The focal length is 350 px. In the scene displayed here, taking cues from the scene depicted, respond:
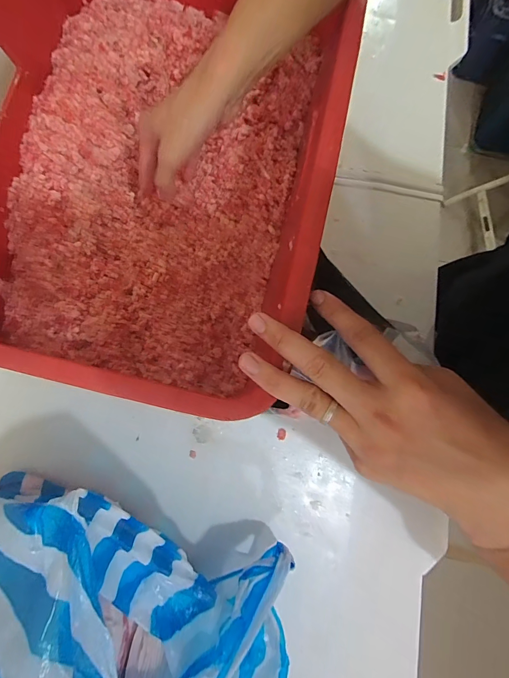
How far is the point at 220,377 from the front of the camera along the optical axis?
1.450 ft

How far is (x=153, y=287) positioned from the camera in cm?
43.2

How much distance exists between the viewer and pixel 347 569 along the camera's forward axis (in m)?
0.474

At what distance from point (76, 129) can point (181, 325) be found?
0.265 metres

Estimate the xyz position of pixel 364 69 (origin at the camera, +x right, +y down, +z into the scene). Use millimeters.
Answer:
(179, -468, 627)

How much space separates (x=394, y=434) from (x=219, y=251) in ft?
1.039

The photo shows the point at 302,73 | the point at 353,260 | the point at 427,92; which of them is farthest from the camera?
the point at 427,92

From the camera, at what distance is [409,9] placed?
0.647 metres

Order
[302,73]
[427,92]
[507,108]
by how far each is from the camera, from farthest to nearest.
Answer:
[507,108] → [427,92] → [302,73]

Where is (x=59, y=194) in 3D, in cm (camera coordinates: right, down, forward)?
(-23.0, -17.0, 36.8)

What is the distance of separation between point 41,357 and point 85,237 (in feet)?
0.780

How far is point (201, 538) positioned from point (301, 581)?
0.134m

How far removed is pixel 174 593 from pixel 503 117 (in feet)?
7.265

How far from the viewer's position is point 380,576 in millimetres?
481

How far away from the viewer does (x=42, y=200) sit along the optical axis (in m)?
0.361

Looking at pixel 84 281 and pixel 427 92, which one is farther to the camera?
pixel 427 92

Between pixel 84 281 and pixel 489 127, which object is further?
pixel 489 127

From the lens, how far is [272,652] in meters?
0.350

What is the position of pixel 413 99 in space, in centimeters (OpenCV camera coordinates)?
(25.6, -40.7, 63.0)

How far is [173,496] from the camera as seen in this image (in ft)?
1.507

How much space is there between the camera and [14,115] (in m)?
0.347

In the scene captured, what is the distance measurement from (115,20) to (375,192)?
42.7 cm

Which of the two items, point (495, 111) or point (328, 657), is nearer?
point (328, 657)
